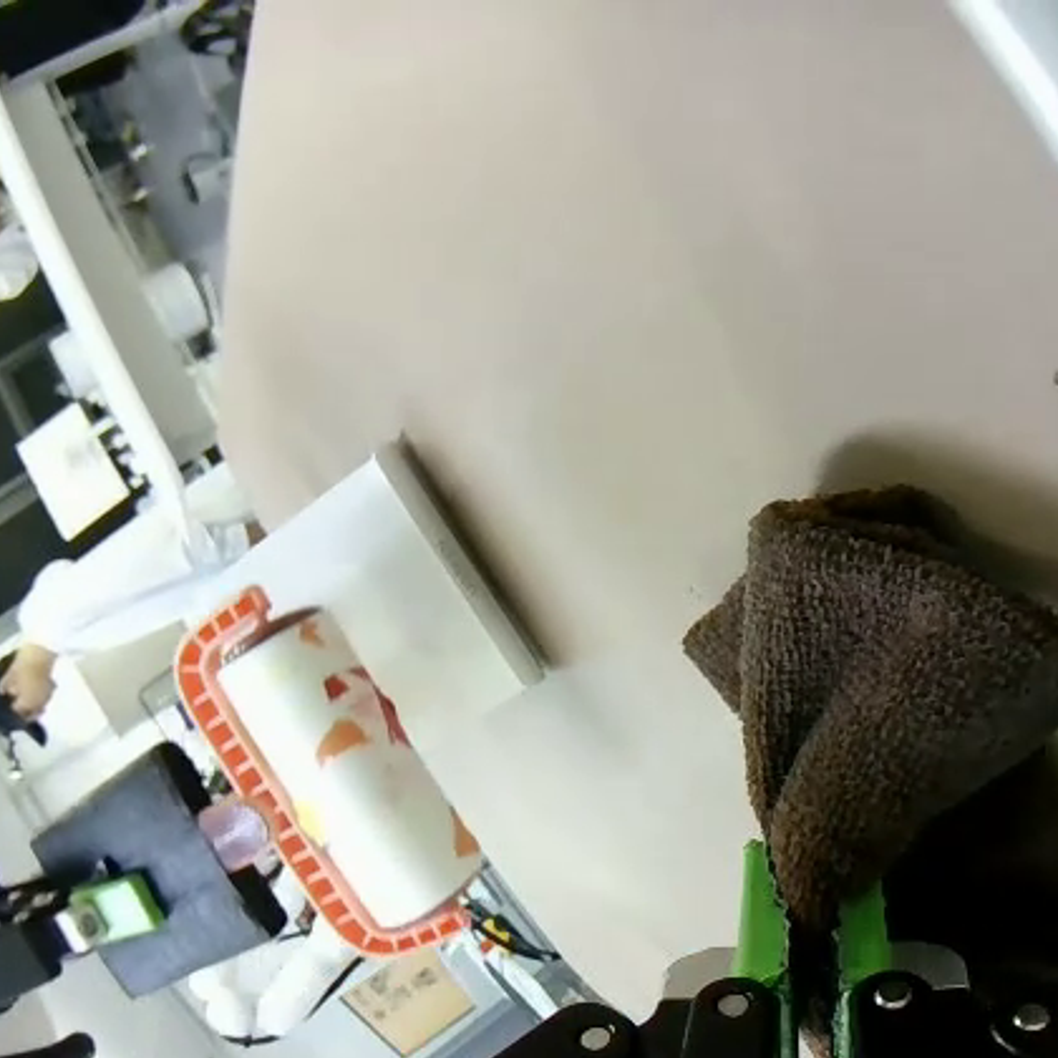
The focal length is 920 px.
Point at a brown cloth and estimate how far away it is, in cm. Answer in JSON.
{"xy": [898, 686], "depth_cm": 11.4}
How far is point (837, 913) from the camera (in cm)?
11.5
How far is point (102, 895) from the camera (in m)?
0.296
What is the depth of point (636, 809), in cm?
36.1
